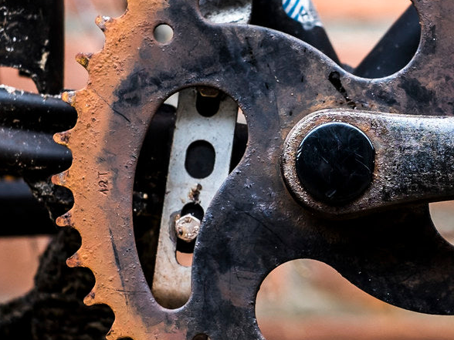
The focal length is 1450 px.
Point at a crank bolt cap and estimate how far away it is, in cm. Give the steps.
Position in the image: (336, 163)
Edge pixels: (330, 203), (340, 122)
Apparent size = sqrt((340 - 330)**2 + (203 - 122)**2) = 82 px
True size ~ 2.4 cm
Depth = focal length * true size / apparent size = 1450 * 2.4 / 82 = 42.4 cm
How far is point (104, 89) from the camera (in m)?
0.422
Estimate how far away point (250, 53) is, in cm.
42.7
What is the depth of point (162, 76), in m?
0.424
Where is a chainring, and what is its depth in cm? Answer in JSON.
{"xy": [354, 244], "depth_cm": 43.6}
